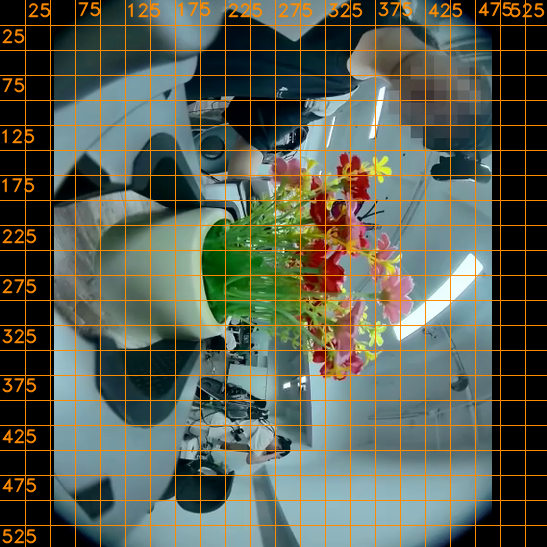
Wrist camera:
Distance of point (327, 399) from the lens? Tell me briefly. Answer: It's about 1.74 m away.
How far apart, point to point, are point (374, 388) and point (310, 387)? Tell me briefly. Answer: About 1.20 m apart.
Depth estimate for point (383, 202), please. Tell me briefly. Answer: Maybe 2.54 m.
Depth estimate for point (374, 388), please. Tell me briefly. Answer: 1.75 m or so.
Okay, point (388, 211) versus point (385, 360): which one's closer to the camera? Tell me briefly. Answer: I'd say point (385, 360).
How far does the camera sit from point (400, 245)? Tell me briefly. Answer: Roughly 2.00 m from the viewpoint.
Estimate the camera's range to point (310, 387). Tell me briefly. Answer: Point (310, 387) sits about 1.90 m away.
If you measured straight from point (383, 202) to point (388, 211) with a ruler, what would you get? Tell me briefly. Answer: 0.33 m
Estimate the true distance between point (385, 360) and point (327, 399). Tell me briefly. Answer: Best guess: 1.14 m.
